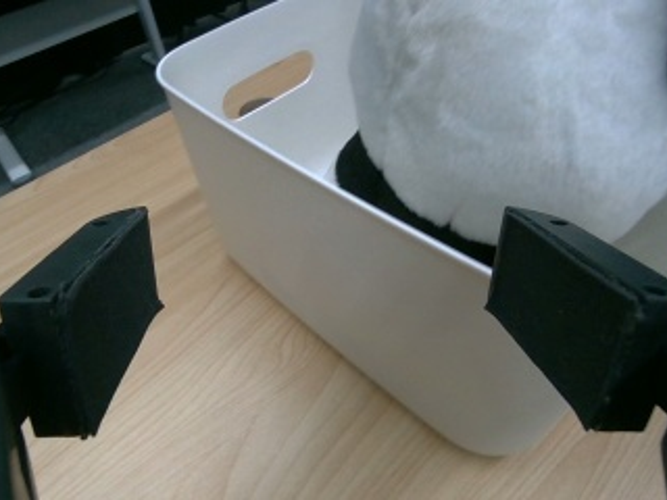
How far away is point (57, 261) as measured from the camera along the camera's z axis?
0.07 metres

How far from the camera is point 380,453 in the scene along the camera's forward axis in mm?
242

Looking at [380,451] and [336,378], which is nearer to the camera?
[380,451]

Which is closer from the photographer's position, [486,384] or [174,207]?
[486,384]

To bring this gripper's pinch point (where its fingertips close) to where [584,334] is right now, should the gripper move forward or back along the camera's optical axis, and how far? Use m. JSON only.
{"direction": "back", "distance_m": 0.030}

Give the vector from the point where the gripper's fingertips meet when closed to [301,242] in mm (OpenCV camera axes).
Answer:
(-12, 1, 103)

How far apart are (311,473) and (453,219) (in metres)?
0.15

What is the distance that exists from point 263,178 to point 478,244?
3.61 inches

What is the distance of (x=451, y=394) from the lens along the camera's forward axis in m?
0.20

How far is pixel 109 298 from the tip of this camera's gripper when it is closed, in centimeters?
4.9

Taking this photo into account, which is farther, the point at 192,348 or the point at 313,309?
the point at 192,348

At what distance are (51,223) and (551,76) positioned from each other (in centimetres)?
39.0

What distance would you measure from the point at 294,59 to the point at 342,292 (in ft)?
1.43

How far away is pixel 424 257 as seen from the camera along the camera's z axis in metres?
0.15

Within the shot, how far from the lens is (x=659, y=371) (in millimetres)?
72

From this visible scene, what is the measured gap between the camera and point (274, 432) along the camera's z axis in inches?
9.87

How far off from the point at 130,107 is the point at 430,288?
186.4 centimetres

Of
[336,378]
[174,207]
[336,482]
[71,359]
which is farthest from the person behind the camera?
[174,207]

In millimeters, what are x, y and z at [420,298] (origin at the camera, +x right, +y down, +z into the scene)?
(31, 18, 167)

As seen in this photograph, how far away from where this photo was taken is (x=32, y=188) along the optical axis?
407mm

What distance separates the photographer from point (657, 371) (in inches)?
2.84

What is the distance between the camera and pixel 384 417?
255 mm

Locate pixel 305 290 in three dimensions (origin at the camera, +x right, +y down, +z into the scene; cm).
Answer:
(-1.6, 2.2, 24.5)

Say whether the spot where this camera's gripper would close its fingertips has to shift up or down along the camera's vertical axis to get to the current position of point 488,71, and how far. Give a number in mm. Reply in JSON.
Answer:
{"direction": "up", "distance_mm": 48}

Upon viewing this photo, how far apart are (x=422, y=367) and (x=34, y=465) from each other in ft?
0.73

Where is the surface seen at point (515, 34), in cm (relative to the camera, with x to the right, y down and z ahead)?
(5.1, -6.0, 13.0)

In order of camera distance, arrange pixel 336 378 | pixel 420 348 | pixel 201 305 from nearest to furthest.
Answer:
1. pixel 420 348
2. pixel 336 378
3. pixel 201 305
